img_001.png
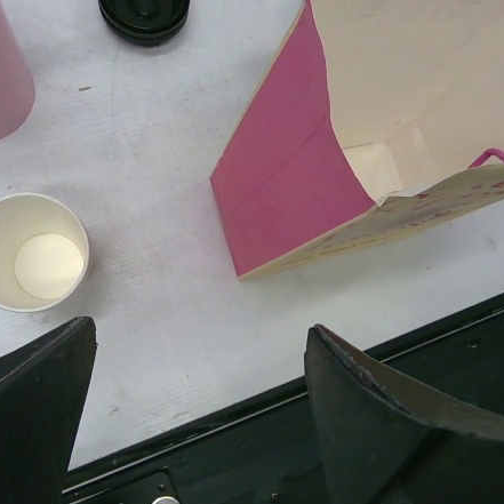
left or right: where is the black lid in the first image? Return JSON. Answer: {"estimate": "left"}
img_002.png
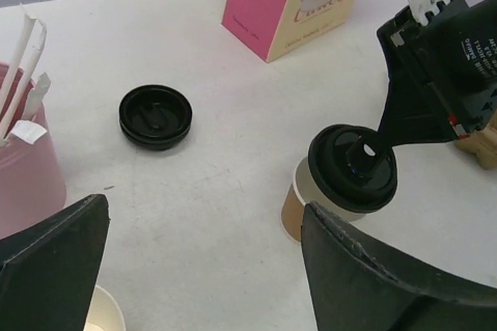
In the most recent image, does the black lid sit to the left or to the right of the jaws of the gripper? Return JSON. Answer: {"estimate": "left"}
